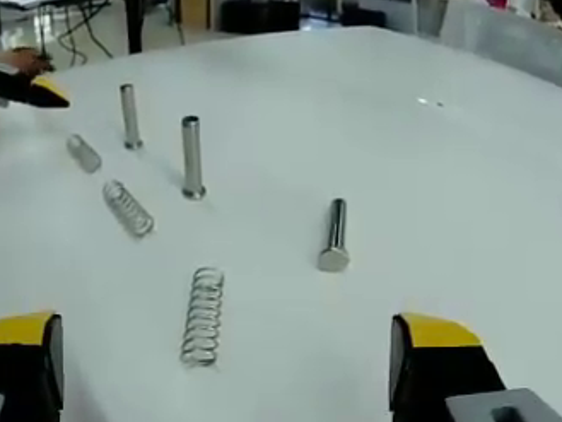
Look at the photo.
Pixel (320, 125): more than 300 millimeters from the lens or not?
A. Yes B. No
A
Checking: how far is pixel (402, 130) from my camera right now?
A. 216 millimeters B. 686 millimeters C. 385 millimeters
C
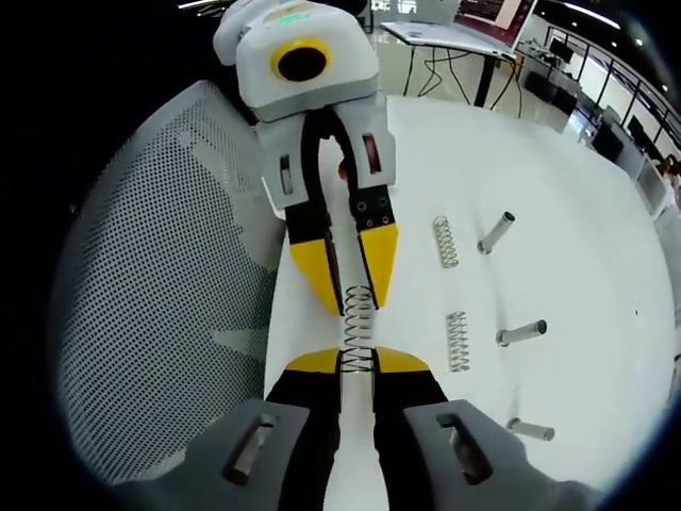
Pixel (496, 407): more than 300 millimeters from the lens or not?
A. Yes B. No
B
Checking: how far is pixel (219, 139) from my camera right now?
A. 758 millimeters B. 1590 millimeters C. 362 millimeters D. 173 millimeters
D
